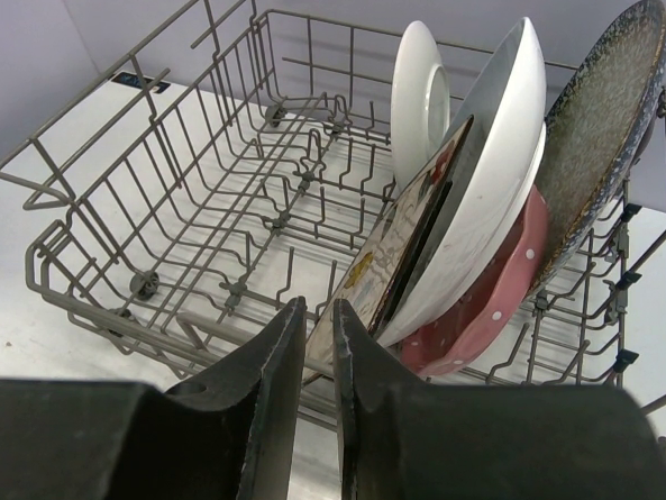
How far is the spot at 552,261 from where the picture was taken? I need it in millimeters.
Its depth is about 280 millimeters.
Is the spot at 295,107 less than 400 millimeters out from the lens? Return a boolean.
false
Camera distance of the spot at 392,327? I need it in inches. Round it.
Depth: 10 inches.
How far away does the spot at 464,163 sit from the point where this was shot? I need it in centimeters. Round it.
30 centimeters.
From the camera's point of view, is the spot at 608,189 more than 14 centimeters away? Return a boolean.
true
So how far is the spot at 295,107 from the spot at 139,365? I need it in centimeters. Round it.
roughly 44 centimeters
